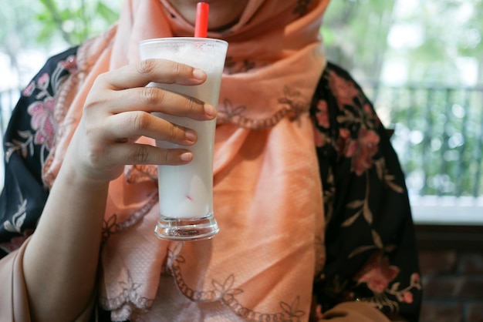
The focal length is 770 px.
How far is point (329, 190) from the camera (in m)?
0.84
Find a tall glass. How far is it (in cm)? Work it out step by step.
Pixel: (197, 172)
Edges: (187, 239), (190, 37)
Size in the image = √((190 − 187)² + (239 − 37)²) = 202 px
Real size ≈ 17.3 cm
Depth = focal length × real size ÷ size in the image = 770 × 17.3 ÷ 202 = 65.9 cm
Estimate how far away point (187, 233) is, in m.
0.65
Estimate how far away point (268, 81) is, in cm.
80.5
